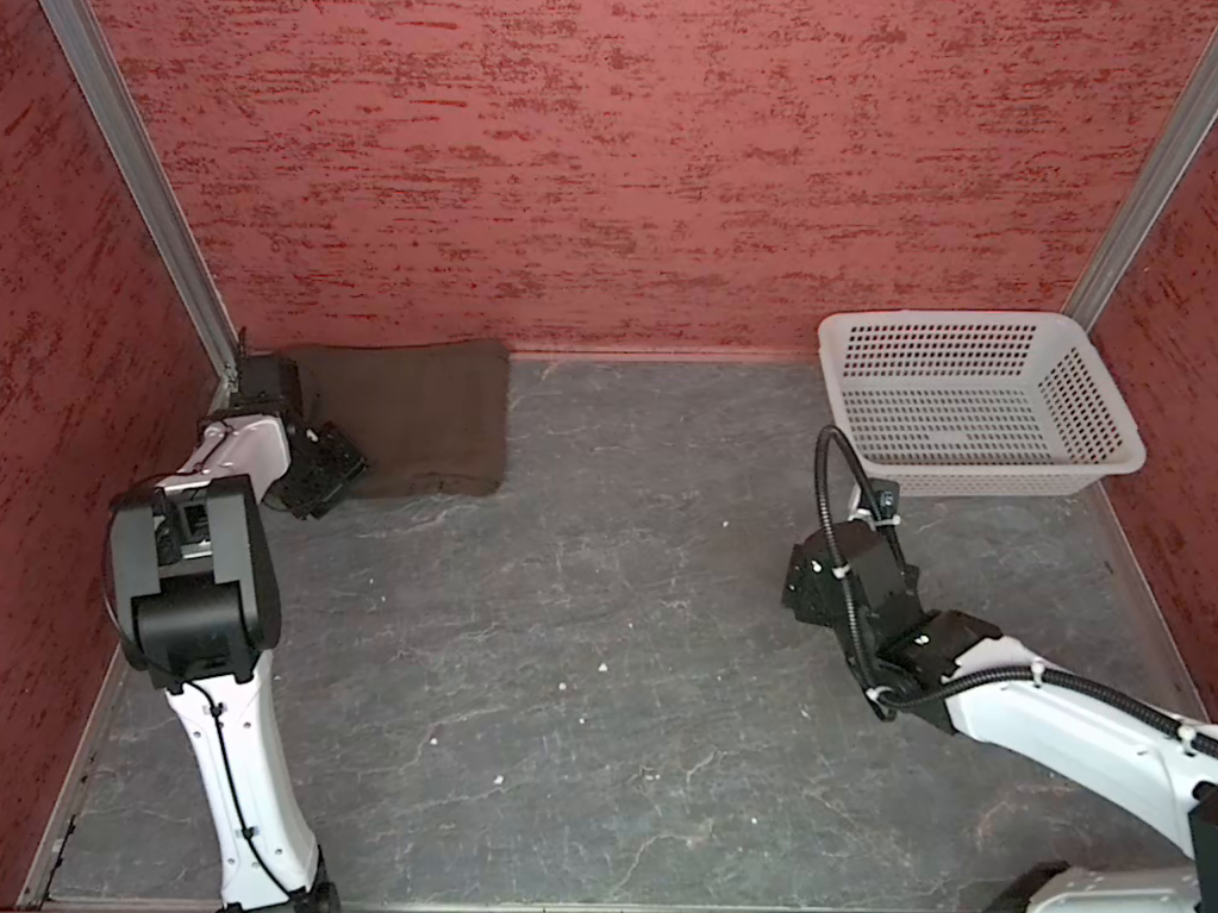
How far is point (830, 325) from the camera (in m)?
1.14
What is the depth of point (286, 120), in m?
0.99
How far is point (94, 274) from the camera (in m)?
0.95
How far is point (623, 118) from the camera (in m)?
0.98
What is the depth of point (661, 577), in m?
1.02
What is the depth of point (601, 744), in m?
0.89
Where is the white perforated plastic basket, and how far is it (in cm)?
(1005, 402), 117.9 cm
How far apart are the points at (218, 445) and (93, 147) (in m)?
0.50
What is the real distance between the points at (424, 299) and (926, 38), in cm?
69.6
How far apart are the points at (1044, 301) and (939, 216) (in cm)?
24.0
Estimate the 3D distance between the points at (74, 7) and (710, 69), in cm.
65.4
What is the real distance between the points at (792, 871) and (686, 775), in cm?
13.0
